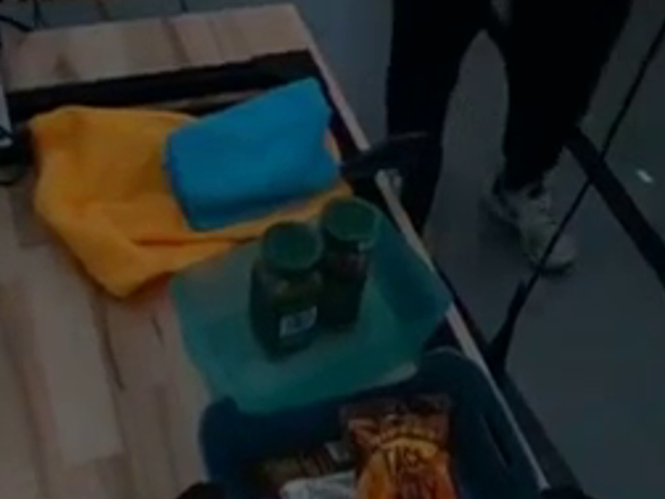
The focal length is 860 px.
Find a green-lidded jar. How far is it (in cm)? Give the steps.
Pixel: (288, 262)
Endpoints: (282, 352), (289, 223)
Apparent span = √((289 − 282)² + (352 − 223)²) = 129 px
Actual span ≈ 9.9 cm
Depth = focal length × actual span ÷ apparent span = 860 × 9.9 ÷ 129 = 66.0 cm
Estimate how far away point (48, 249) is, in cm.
71.2
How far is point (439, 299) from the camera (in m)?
0.65
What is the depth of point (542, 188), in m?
1.91
